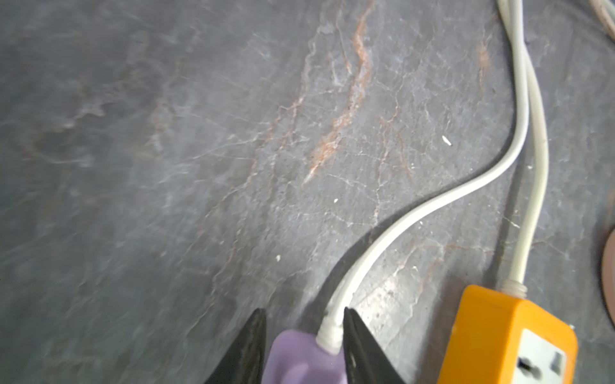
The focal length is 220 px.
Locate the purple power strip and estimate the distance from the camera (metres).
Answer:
[299,359], 0.110 metres

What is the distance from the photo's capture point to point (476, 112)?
16.9cm

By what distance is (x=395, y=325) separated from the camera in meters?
0.132

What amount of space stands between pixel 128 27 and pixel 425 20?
0.668 ft

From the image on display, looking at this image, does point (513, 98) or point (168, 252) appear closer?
point (168, 252)

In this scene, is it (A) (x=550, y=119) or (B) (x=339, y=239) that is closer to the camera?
(B) (x=339, y=239)

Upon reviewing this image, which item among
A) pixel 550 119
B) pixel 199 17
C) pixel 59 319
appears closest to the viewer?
pixel 59 319

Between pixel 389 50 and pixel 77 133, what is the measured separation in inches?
7.69

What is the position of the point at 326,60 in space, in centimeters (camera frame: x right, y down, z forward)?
(1.4, -8.5, 14.4)

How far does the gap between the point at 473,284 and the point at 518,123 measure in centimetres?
13.0

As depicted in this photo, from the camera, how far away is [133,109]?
11.3cm

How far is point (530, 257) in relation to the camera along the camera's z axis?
163mm

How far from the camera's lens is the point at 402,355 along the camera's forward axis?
13.0 cm

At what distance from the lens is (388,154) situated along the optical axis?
0.477ft

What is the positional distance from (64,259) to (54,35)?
10.6cm

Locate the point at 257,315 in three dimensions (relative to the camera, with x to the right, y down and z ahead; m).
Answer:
(-0.019, 0.045, 0.086)

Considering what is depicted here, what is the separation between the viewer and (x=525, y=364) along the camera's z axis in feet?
0.384

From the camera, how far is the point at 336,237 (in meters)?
0.130
